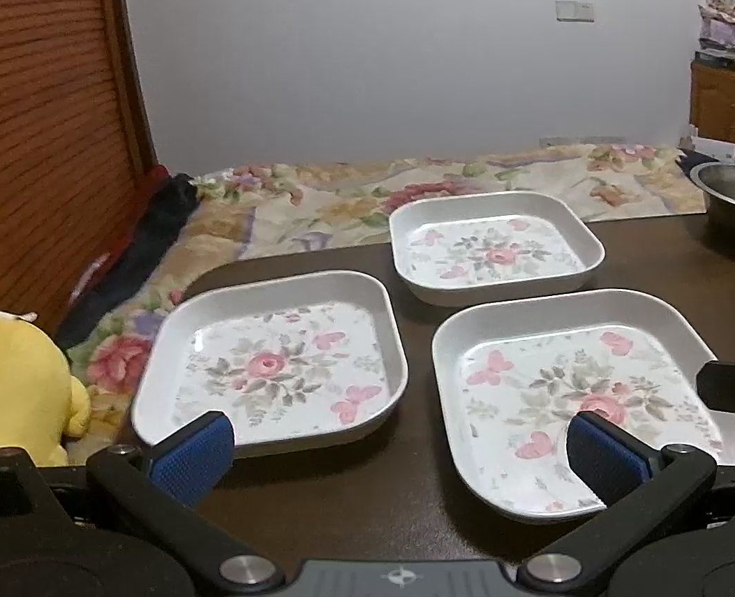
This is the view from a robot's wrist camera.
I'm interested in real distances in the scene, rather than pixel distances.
The point at 211,98 and the point at 664,230 are two hundred seven centimetres apart.
Straight-line distance, the point at 386,313 to the point at 149,385: fifteen centimetres.
The camera sees the point at 149,385 at a depth of twenty-seven centimetres.
From the viewpoint of this photo, the point at 386,313 is thirty-two centimetres away.
The point at 211,98 appears at a camera distance of two hundred six centimetres.
The camera is separated from the point at 664,230 by forty centimetres.
In camera coordinates, the point at 100,155 has a depth of one hundred five centimetres.
